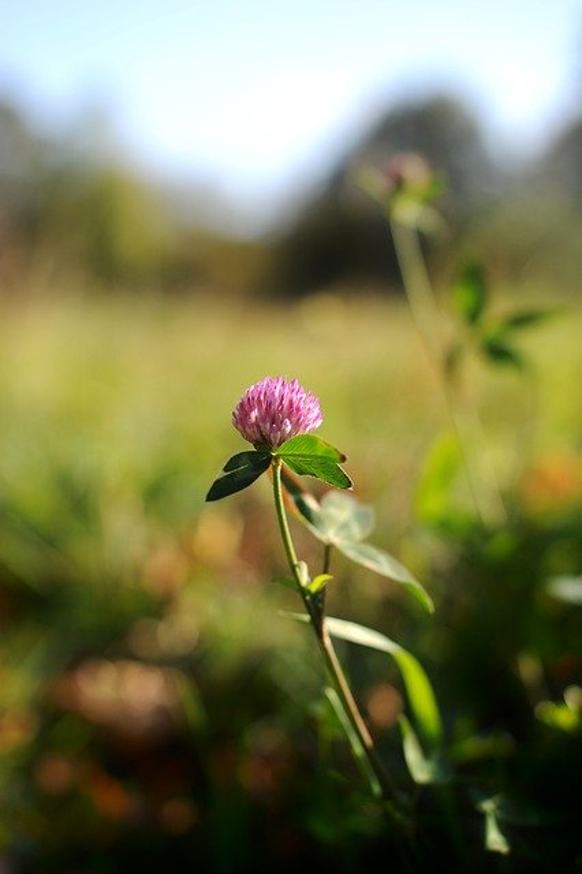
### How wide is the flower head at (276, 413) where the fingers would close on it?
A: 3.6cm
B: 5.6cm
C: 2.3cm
C: 2.3cm

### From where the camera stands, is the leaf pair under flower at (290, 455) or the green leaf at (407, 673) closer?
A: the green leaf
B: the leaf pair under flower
B: the leaf pair under flower

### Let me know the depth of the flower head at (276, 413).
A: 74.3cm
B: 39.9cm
B: 39.9cm

